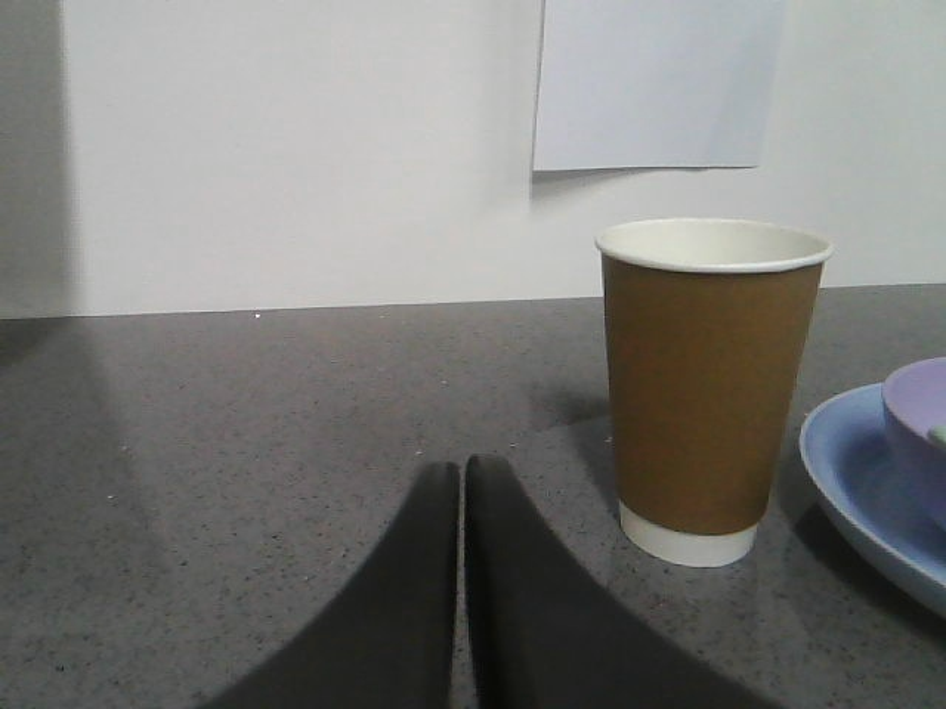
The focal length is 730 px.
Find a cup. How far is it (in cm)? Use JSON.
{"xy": [707, 296], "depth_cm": 25.7}
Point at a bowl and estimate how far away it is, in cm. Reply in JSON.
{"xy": [914, 390], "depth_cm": 31.8}
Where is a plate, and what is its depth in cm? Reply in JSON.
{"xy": [868, 502], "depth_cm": 31.0}
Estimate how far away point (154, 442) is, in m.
0.383
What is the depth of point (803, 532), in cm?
30.5
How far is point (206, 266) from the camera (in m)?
0.627
